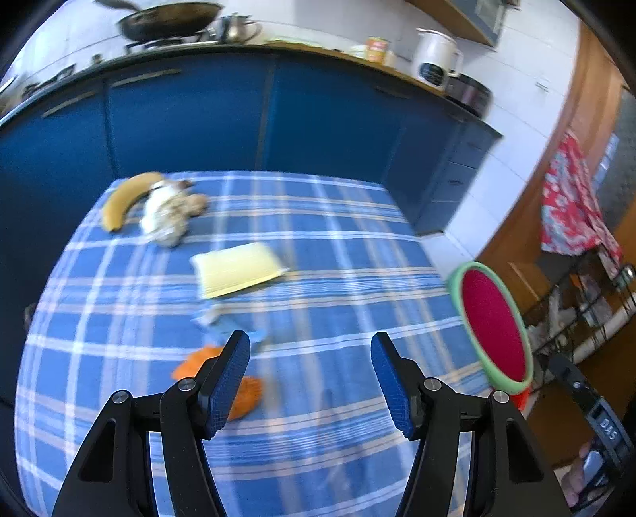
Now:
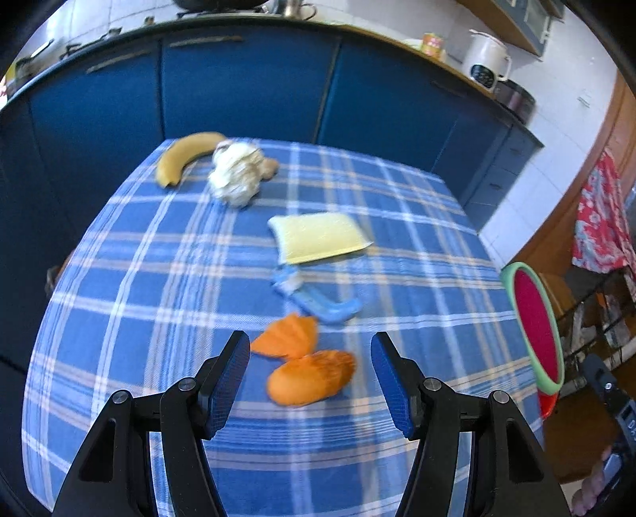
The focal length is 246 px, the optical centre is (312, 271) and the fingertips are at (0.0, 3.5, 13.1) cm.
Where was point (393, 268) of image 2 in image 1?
[313, 291]
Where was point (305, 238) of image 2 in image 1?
[221, 272]
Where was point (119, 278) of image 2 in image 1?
[76, 320]
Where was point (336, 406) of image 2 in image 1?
[250, 426]
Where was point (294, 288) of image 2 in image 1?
[210, 321]
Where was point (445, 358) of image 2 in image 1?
[367, 377]
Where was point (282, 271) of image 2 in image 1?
[203, 305]
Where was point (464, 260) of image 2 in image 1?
[397, 271]
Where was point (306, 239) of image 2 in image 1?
[222, 273]
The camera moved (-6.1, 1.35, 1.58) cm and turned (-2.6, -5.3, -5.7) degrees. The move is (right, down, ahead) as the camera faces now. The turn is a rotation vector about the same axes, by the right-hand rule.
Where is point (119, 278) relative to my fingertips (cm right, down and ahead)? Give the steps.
In image 1: (76, 320)
Lens distortion: too large to triangulate
Estimated depth ≈ 17.7 cm
Right of the camera ≈ -18.0 cm
Down from the camera ≈ 0.6 cm
Offset = (right, down, depth) - fingertips = (-18.0, 0.6, 17.7) - (0.0, 3.5, 13.1) = (-18.0, -2.9, 4.6) cm
Would the fingertips close on that exact spot? no
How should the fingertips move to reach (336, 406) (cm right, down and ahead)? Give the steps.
In image 1: (250, 426)
Lens distortion: too large to triangulate
Estimated depth ≈ 15.5 cm
Right of the camera ≈ 1.7 cm
Down from the camera ≈ 9.5 cm
Offset = (right, down, depth) - fingertips = (1.7, 9.5, 15.5) - (0.0, 3.5, 13.1) = (1.7, 6.0, 2.4) cm
Would the fingertips close on that exact spot? no
